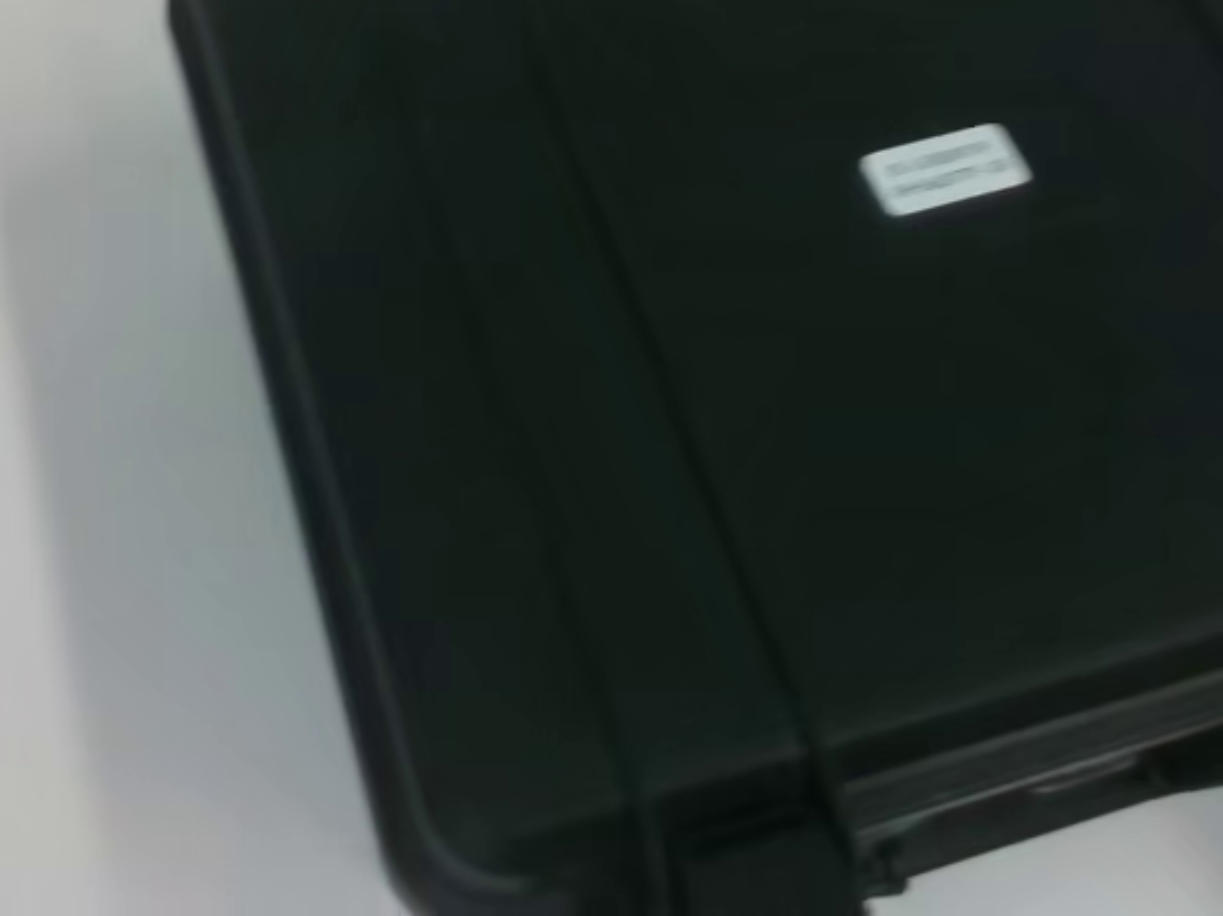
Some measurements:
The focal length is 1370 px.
Q: Longest side of the small white label @ 939,171 — how long? [mm] Just the number.
A: 30
